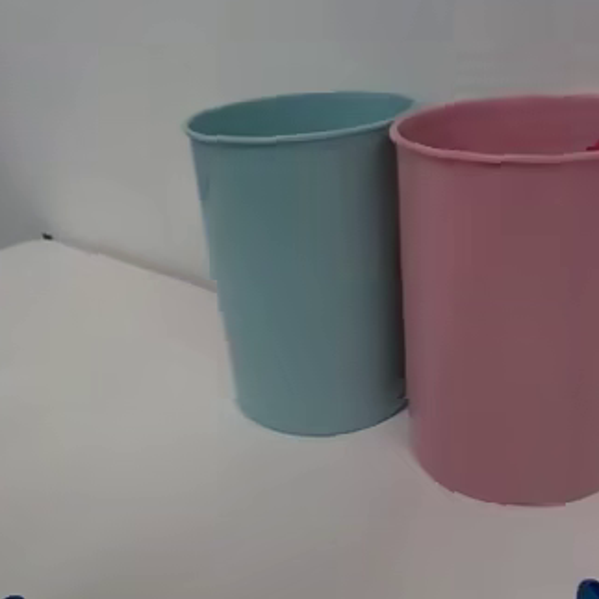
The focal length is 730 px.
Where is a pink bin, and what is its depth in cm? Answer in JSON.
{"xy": [527, 264], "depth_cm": 38.5}
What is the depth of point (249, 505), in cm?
49.3
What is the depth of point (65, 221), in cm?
99.0
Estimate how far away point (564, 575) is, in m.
0.414
